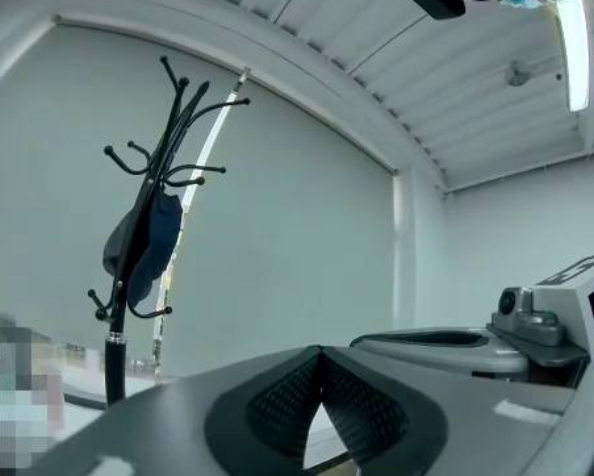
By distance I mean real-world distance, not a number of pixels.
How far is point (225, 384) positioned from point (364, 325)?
1.78m

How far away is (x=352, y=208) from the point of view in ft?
5.75

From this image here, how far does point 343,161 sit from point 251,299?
4.846ft

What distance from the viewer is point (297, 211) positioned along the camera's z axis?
1.45 meters

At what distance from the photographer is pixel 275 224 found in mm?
1339

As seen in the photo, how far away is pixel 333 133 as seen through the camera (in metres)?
1.81

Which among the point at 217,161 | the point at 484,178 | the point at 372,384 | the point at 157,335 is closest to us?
the point at 372,384

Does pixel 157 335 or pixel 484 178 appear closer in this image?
pixel 157 335

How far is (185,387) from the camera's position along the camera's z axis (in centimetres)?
6.0

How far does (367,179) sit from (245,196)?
1310mm

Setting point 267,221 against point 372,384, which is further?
point 267,221

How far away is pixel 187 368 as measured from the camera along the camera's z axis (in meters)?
0.90

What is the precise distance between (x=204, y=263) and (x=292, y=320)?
25.95 inches

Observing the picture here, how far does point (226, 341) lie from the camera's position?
103.6cm

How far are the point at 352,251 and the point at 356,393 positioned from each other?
1649 mm

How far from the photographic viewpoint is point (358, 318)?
5.062 feet

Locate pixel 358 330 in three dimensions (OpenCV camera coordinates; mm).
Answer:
(507, 790, 1518)

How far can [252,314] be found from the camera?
1146 millimetres

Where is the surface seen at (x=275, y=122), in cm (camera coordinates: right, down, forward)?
(-18.9, -92.0, 148.7)

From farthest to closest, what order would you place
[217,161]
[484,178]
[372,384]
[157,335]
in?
1. [484,178]
2. [217,161]
3. [157,335]
4. [372,384]

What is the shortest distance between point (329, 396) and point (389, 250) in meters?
2.07

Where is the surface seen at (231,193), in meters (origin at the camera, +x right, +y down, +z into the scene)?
(-0.409, -0.276, 1.225)

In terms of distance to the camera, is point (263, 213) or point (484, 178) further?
point (484, 178)
